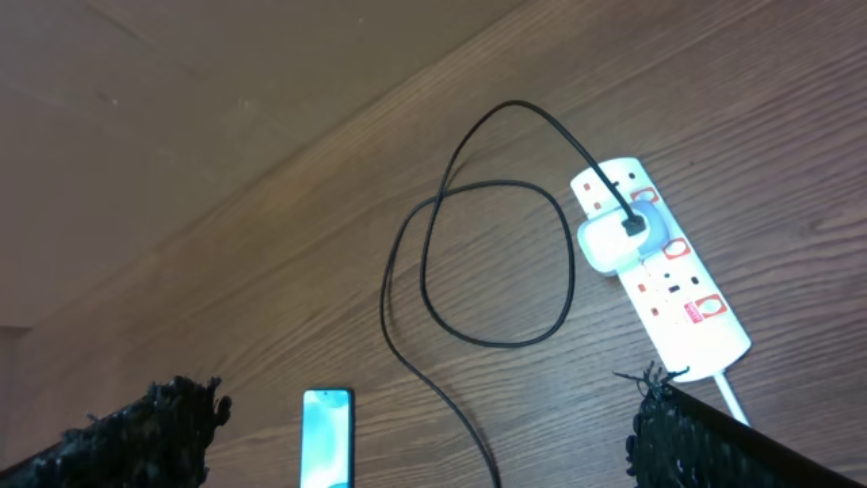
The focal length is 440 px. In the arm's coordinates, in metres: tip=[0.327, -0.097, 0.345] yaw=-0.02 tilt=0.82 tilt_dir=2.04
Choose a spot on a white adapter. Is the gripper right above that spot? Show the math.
White adapter: pixel (694, 327)
Spot straight below the gripper: (606, 376)
Offset right in the image ≈ 0.074 m
Offset up in the image ≈ 0.039 m
Image right, in the arm's axes = (cos(yaw), sin(yaw)) = (cos(-0.02), sin(-0.02)) = (1.000, -0.020)
Image up, in the arm's axes = (-sin(yaw), cos(yaw)) = (0.020, 1.000)
Move = offset right × image right + offset up × image up = 0.074 × (1.000, -0.020) + 0.039 × (0.020, 1.000) = (0.075, 0.038) m
Goal = tip + move = (0.327, -0.097) + (0.075, 0.038) = (0.402, -0.059) m
Distance to move = √(0.075² + 0.038²) = 0.084 m
Lined up (within 0.02 m)? 0.084 ≥ 0.02, so no
